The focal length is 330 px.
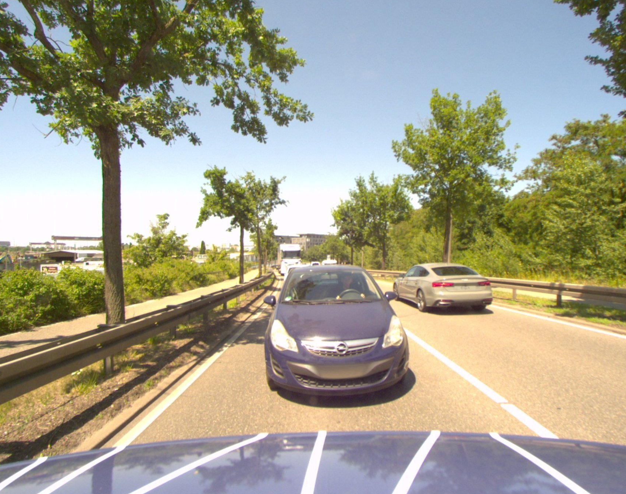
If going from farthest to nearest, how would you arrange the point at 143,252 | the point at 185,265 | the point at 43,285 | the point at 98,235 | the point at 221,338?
the point at 143,252 > the point at 185,265 > the point at 43,285 > the point at 221,338 > the point at 98,235

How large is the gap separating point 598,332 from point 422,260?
1326 inches

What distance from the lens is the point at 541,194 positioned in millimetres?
27634

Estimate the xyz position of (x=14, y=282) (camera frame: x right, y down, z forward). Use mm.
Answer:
(-6688, 822, 7726)

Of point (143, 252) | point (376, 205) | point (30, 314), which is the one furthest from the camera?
point (376, 205)

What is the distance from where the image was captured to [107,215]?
5349 mm

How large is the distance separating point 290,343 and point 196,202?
52.0ft

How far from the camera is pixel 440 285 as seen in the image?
26.8 ft

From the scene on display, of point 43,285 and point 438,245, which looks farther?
point 438,245

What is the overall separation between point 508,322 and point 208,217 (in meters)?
12.8

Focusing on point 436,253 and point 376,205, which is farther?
point 436,253

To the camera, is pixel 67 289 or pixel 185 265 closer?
pixel 67 289

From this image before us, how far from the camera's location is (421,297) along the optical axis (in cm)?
918

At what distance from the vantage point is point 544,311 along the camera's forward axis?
8.97 m

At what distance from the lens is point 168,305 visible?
41.9ft

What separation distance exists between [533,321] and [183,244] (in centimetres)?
2050

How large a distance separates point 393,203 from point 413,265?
19.9 metres

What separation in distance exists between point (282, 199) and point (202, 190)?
14.7m

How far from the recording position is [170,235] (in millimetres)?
22153

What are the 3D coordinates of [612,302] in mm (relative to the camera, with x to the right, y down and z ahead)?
(6345, 1175, 6810)

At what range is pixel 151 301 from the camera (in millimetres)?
13259

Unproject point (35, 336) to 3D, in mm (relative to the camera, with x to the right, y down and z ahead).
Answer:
(-5872, 1921, 7211)

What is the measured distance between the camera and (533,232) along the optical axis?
2919 centimetres
